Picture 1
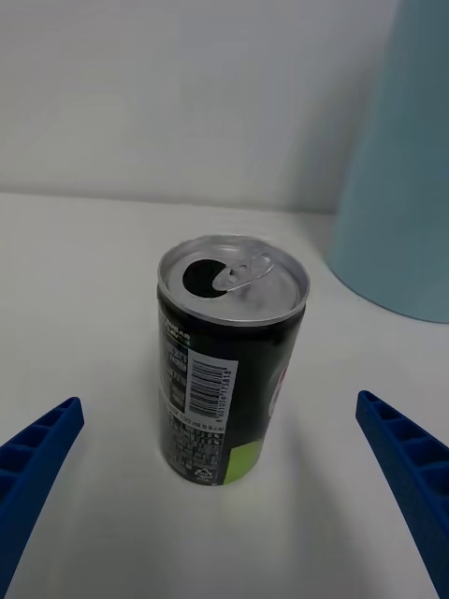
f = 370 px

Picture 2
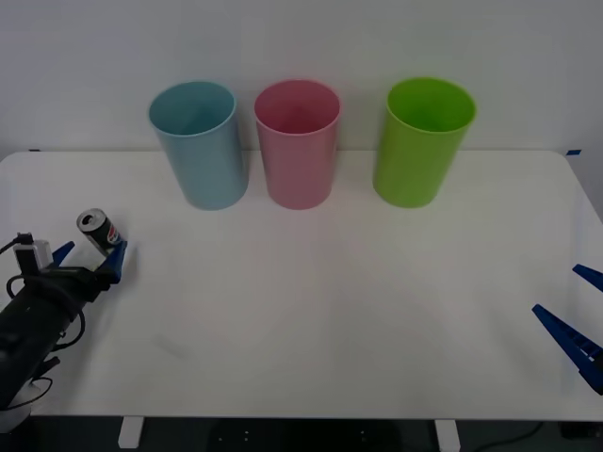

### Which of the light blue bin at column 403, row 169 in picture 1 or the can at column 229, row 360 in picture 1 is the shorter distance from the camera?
the can

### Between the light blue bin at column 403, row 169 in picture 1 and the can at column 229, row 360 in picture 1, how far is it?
19.9cm

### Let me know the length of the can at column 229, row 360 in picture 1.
11.1cm

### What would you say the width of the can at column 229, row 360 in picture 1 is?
4.8cm

